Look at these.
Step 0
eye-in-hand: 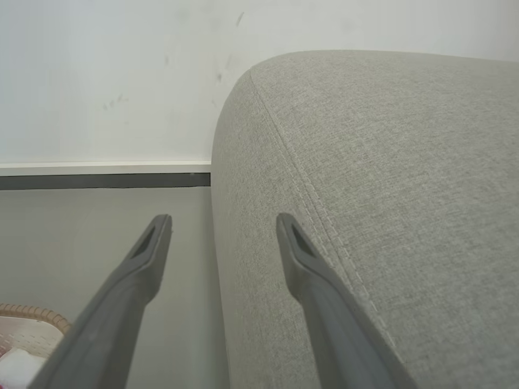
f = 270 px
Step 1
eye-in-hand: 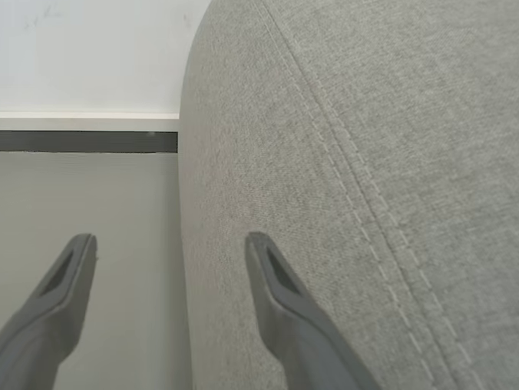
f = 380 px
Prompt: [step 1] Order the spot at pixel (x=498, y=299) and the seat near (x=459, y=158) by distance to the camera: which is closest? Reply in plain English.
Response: In the comparison between the spot at pixel (x=498, y=299) and the seat near (x=459, y=158), the closer to the camera is the spot at pixel (x=498, y=299).

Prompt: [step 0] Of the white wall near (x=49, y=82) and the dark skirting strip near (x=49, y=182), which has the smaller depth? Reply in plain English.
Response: Of the white wall near (x=49, y=82) and the dark skirting strip near (x=49, y=182), the camera is closer to the white wall.

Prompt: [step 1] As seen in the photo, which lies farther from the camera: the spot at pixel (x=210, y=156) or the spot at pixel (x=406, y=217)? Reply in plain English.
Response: Comparing the spot at pixel (x=210, y=156) with the spot at pixel (x=406, y=217), the object at greater depth is the spot at pixel (x=210, y=156).

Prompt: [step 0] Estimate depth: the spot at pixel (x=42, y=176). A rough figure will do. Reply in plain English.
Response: The z-distance from the camera to the spot at pixel (x=42, y=176) is 52cm.

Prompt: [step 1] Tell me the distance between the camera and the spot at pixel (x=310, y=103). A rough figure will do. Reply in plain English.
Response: Measured from the camera, the spot at pixel (x=310, y=103) is 16cm away.

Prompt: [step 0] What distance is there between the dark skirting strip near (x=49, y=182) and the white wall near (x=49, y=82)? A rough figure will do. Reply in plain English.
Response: The vector from the dark skirting strip near (x=49, y=182) to the white wall near (x=49, y=82) has a length of 23cm.

